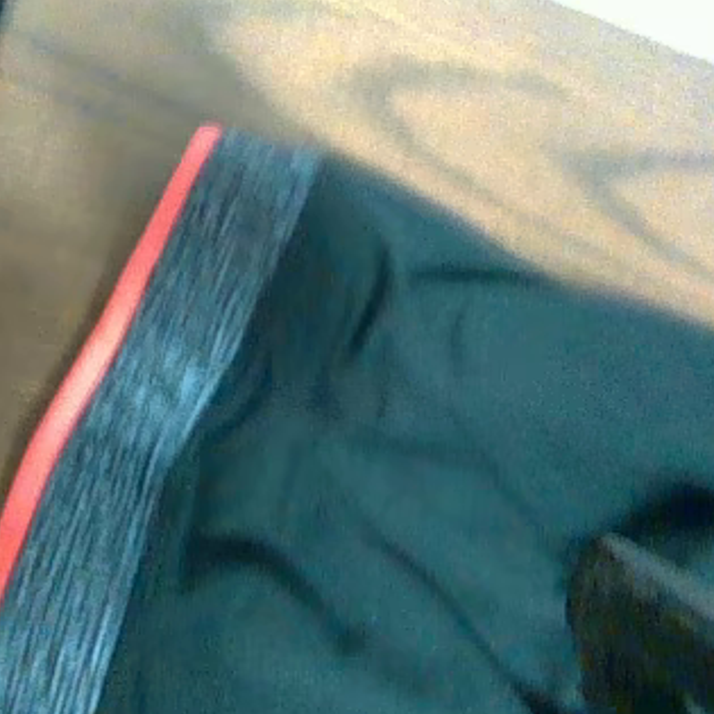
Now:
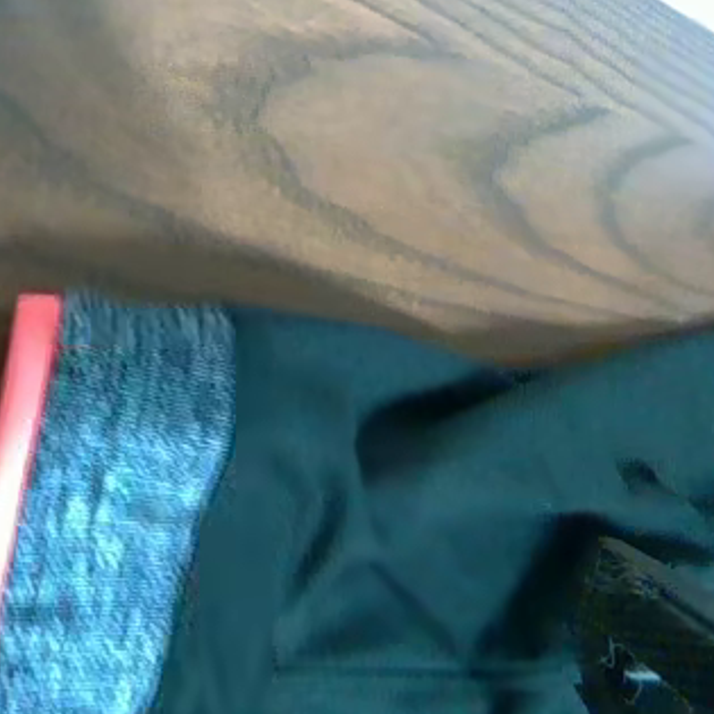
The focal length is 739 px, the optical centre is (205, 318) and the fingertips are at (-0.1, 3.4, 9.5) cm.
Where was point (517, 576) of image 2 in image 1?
[611, 517]
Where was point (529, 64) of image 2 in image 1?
[648, 114]
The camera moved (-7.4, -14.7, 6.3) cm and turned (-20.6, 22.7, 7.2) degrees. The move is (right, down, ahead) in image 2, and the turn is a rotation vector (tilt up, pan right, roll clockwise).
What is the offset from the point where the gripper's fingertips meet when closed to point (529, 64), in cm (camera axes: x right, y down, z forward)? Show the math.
Match in image 1: (648, 114)
Lens distortion: small
Without the rotation = (648, 114) rotated by (20.6, -22.7, -7.2) degrees = (309, -204)
Disparity in y = -204 - 64 = -268 px
Pixels from centre = -204 - 318 = -522 px
Depth = (focal length × move down - pixels from centre × move ahead) / disparity = (739 × (-14.7) - (-522) × 6.3) / (-268) = (-10863.3 - (-3288.6)) / (-268) = -7574.7 / (-268) = 28.3 cm
Right of the camera = (x - centre x) × depth / focal length = (529 - 205) × 28.3 / 739 = 12.4 cm
Down from the camera = (y - centre y) × depth / focal length = (64 - 318) × 28.3 / 739 = -9.7 cm
From the fingertips = (right, down, depth) - fingertips = (12.4, -9.7, 28.3) - (-0.1, 3.4, 9.5) = (12.5, -13.1, 18.8) cm
Would closing now pinch that exact spot? no
